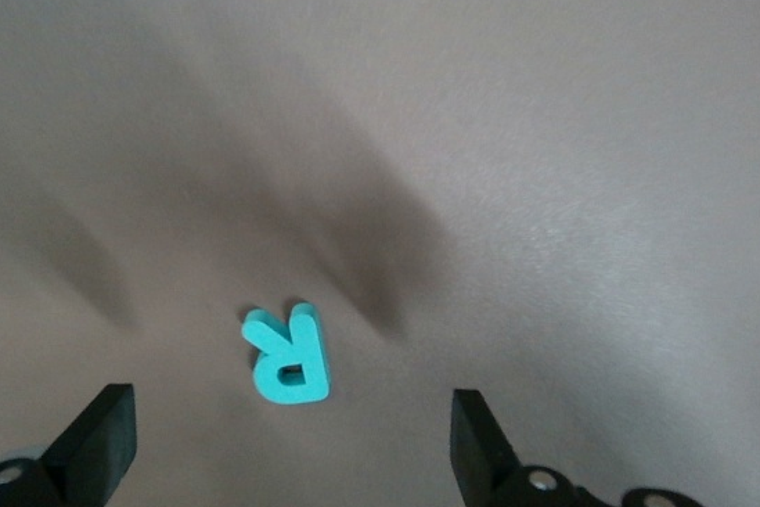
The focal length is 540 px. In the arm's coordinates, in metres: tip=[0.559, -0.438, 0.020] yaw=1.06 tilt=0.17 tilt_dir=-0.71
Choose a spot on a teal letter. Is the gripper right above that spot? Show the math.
Teal letter: pixel (291, 376)
Spot straight below the gripper: (300, 378)
Error right in the image ≈ -0.003 m
Error up in the image ≈ -0.002 m
Image right, in the arm's axes = (cos(yaw), sin(yaw)) = (cos(1.06), sin(1.06)) = (0.489, 0.872)
Image up, in the arm's axes = (-sin(yaw), cos(yaw)) = (-0.872, 0.489)
Move = error right × image right + error up × image up = -0.003 × (0.489, 0.872) + (-0.002) × (-0.872, 0.489) = (0.000, -0.004) m
Goal = tip + move = (0.559, -0.438) + (0.000, -0.004) = (0.559, -0.442) m
Distance to move = √(0.000² + (-0.004)²) = 0.004 m
Lined up (within 0.02 m)? 0.004 < 0.02, so yes
